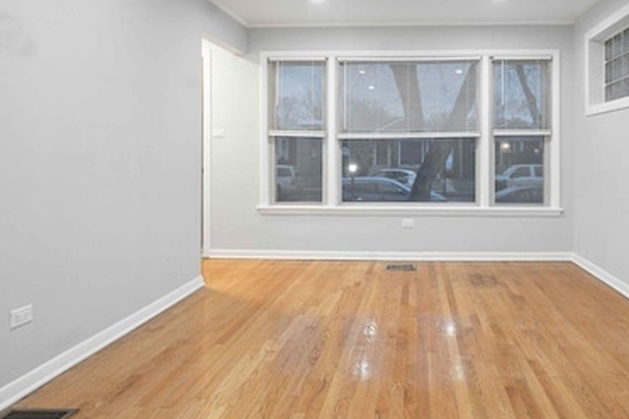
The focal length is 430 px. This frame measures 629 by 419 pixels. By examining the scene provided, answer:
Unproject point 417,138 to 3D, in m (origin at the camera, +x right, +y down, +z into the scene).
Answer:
(1.27, -0.87, 5.01)

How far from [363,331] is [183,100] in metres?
2.48

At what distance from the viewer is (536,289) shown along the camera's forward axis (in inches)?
149

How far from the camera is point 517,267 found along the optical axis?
4.55m

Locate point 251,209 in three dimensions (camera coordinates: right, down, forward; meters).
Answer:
(-0.69, -0.03, 5.46)

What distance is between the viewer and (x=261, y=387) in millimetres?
2514

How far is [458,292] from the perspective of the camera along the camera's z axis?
3.84m

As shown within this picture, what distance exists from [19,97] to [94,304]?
4.39 ft

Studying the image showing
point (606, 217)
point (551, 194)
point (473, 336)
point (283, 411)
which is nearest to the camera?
point (283, 411)

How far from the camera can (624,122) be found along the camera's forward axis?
3.35 m

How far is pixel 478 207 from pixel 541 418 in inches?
125

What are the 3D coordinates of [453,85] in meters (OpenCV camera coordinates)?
(1.68, -1.49, 4.84)

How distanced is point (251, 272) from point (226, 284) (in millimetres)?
436

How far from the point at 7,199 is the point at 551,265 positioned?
15.4 ft

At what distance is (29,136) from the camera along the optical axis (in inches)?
102

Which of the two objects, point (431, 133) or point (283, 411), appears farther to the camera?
point (431, 133)

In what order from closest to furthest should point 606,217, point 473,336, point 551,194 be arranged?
point 473,336
point 606,217
point 551,194

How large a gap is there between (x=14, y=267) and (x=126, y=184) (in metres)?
0.93

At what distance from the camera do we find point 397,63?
4947 millimetres

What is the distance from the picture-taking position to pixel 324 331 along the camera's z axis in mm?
3202

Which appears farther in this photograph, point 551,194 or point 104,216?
point 551,194

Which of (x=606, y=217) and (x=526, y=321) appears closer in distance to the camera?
(x=526, y=321)

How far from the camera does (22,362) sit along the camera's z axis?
2652 millimetres
